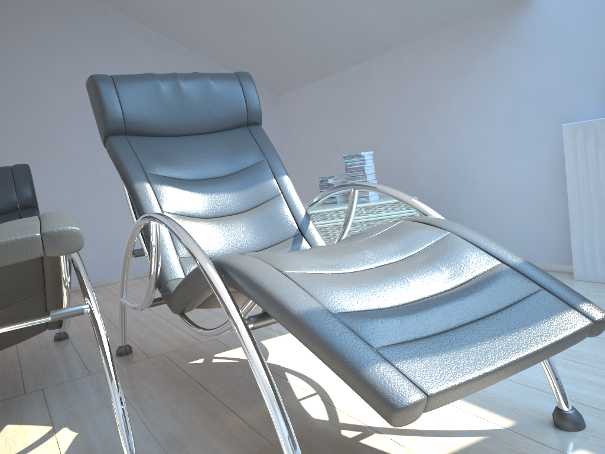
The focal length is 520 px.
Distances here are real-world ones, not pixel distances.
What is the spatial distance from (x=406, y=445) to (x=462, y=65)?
256 cm

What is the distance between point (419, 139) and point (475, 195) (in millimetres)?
598

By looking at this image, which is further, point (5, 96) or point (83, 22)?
point (83, 22)

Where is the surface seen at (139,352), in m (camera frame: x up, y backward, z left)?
(-0.59, -2.44, 0.76)

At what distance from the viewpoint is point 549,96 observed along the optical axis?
9.15 feet

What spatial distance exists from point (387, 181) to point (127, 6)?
2547 mm

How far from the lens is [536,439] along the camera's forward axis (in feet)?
4.28

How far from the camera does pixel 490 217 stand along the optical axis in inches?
128

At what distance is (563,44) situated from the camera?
8.78 ft

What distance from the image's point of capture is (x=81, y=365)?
236 centimetres

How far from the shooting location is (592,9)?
8.30 ft

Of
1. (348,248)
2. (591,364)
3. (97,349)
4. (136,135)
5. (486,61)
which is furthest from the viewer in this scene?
(486,61)

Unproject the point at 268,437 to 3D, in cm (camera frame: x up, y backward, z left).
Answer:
(-60, -149, 10)

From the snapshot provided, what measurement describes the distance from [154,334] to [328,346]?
1.97 meters

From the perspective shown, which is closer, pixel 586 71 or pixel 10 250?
pixel 10 250

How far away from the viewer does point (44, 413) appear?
1875 millimetres

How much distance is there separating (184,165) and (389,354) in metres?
1.48

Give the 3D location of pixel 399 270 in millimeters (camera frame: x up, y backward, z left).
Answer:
(-105, -1271, -236)

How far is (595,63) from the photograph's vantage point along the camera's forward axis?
2.56 metres

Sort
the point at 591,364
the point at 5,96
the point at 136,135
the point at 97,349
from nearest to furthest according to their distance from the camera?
the point at 591,364
the point at 136,135
the point at 97,349
the point at 5,96

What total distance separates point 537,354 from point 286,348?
53.4 inches

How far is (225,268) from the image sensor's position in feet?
4.08

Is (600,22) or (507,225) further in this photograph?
(507,225)
